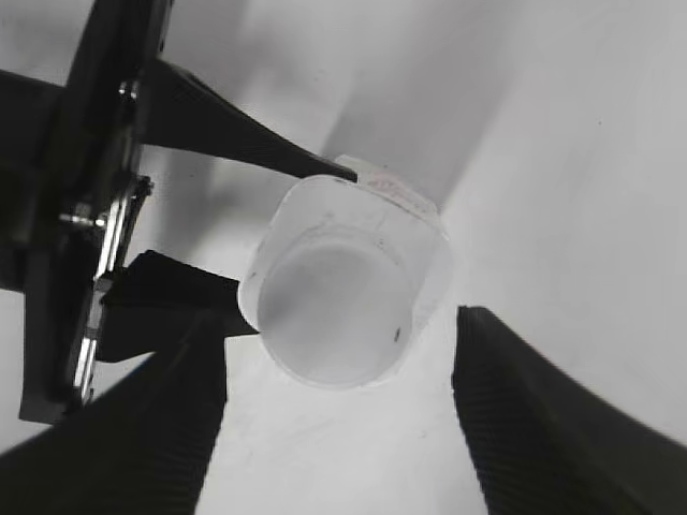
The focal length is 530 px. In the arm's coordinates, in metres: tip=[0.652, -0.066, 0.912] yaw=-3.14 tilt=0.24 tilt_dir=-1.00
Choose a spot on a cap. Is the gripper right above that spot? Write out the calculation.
Cap: pixel (332, 310)
Spot straight below the gripper: (345, 330)
Error right in the picture: about -0.003 m
Error up in the picture: about 0.005 m
Picture right, in the arm's axes = (cos(yaw), sin(yaw)) = (cos(-3.14), sin(-3.14)) = (-1.000, -0.002)
Picture up, in the arm's axes = (-sin(yaw), cos(yaw)) = (0.002, -1.000)
Move = error right * picture right + error up * picture up = -0.003 * (-1.000, -0.002) + 0.005 * (0.002, -1.000) = (0.003, -0.005) m
New position = tip + move = (0.652, -0.066) + (0.003, -0.005) = (0.655, -0.071) m
Distance to move = sqrt(0.003^2 + (-0.005)^2) = 0.006 m
Lined up (within 0.02 m)? 0.006 < 0.02, so yes
